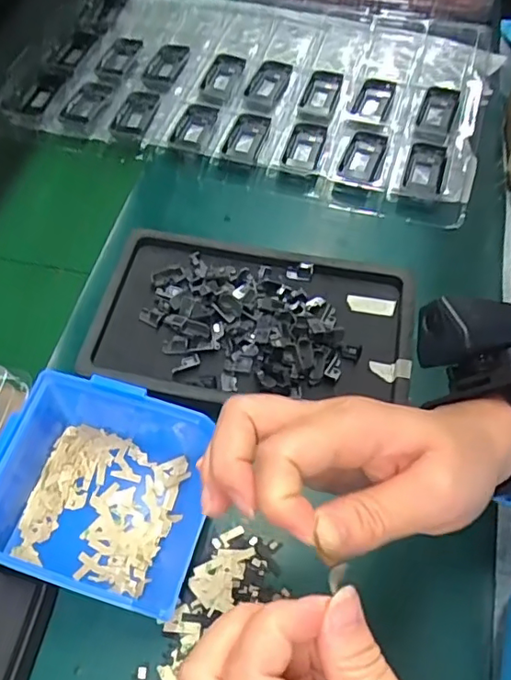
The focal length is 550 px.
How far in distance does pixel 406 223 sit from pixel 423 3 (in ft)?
1.159

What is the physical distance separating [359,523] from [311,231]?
36.8 centimetres

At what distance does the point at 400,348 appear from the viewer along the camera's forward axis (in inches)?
17.33

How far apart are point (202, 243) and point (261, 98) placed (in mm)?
224

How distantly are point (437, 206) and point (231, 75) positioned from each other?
11.00 inches

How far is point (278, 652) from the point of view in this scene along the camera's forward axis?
0.541 ft

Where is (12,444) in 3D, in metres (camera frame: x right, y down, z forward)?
(-0.154, 0.066, 0.334)

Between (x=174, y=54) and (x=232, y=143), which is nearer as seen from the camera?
(x=232, y=143)

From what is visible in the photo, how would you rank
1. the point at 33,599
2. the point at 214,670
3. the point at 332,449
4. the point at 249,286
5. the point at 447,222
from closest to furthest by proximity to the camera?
the point at 214,670 → the point at 332,449 → the point at 33,599 → the point at 249,286 → the point at 447,222

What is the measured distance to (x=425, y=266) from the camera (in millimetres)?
528

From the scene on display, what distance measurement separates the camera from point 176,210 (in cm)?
54.8

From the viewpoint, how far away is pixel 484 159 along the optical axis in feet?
1.966

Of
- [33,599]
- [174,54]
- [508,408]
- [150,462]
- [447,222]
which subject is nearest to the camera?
[508,408]

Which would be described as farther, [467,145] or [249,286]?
[467,145]

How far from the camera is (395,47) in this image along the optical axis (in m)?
0.695

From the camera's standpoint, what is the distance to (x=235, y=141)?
581 mm

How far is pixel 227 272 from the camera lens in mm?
470

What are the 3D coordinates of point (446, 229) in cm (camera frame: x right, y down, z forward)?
(17.6, -10.1, 54.0)

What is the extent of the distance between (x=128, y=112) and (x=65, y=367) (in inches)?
11.94

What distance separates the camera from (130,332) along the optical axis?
1.456ft

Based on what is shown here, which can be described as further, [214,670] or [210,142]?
[210,142]

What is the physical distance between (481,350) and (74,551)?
0.906 feet

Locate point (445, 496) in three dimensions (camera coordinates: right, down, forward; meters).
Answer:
(0.069, 0.058, 0.203)
